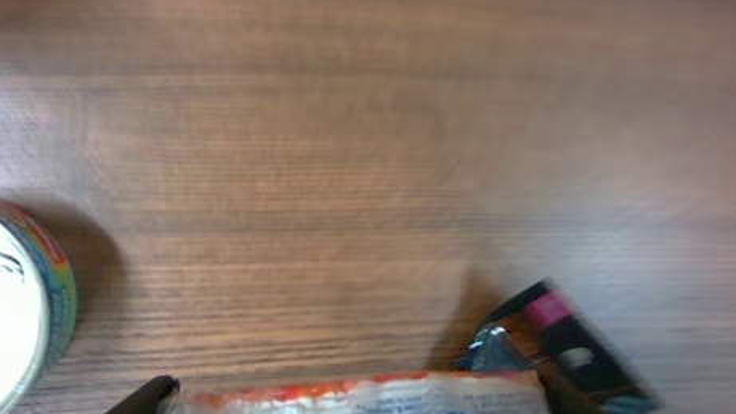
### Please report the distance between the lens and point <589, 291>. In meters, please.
0.226 meters

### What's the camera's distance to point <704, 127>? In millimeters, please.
241 millimeters

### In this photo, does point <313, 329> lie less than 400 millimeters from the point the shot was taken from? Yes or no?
yes

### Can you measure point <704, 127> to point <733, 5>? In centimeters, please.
6.0 centimeters

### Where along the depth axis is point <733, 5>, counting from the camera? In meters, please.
0.245 meters

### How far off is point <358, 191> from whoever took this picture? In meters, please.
0.203 meters

